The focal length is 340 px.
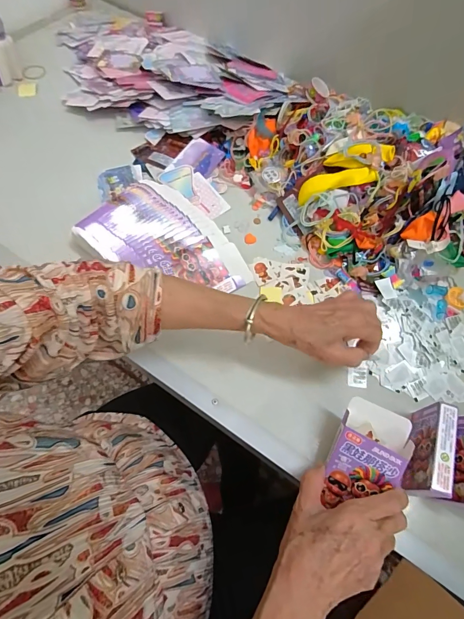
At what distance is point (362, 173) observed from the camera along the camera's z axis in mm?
476

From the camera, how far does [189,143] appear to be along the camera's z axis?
0.60 meters

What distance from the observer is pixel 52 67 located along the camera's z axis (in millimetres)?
749

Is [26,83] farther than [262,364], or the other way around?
[26,83]

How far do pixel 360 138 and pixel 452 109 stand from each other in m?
0.23

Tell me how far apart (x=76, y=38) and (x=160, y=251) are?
0.61 metres

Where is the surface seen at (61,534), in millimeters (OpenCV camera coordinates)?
(-114, 154, 231)

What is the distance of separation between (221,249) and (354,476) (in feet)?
1.09

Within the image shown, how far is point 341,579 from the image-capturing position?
0.25 m

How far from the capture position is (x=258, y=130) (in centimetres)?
56.8

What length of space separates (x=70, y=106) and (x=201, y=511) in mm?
717

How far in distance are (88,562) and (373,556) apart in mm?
218

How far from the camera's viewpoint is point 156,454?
0.42 meters

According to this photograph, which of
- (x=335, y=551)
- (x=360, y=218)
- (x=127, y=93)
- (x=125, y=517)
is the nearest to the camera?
(x=335, y=551)

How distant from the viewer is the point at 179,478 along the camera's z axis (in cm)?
42.0

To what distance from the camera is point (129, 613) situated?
24.7 cm

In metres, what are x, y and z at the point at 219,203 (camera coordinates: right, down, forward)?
(-0.015, -0.169, 0.559)

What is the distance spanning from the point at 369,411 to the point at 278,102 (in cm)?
51.8

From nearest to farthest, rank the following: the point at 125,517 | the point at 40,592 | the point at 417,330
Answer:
1. the point at 40,592
2. the point at 125,517
3. the point at 417,330

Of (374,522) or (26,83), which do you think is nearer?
(374,522)

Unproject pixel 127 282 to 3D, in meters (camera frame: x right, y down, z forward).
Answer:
(-0.096, -0.023, 0.331)

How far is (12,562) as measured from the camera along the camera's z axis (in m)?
0.20

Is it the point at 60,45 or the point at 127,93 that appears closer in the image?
the point at 127,93
